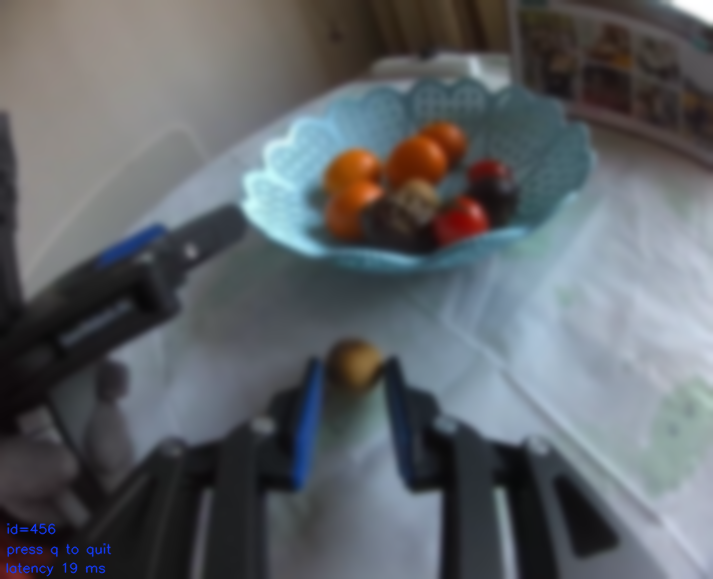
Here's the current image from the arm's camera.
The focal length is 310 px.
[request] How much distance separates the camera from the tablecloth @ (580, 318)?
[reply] around 12.0 centimetres
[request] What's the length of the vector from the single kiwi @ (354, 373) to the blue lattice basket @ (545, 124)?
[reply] around 19.7 centimetres
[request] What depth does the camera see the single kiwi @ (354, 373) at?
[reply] around 11.2 centimetres
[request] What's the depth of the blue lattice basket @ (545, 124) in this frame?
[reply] around 15.6 centimetres
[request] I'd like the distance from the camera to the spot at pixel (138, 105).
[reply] around 46.2 centimetres
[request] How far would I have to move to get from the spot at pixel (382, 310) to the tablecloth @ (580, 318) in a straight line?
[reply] around 10.3 centimetres
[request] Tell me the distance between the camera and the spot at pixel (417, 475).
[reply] around 6.4 centimetres
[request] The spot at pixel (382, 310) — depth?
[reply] around 15.9 centimetres
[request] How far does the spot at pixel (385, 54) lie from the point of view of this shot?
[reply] around 70.3 centimetres
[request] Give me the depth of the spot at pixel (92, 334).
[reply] around 6.7 centimetres
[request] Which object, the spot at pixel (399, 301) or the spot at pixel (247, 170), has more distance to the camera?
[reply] the spot at pixel (247, 170)
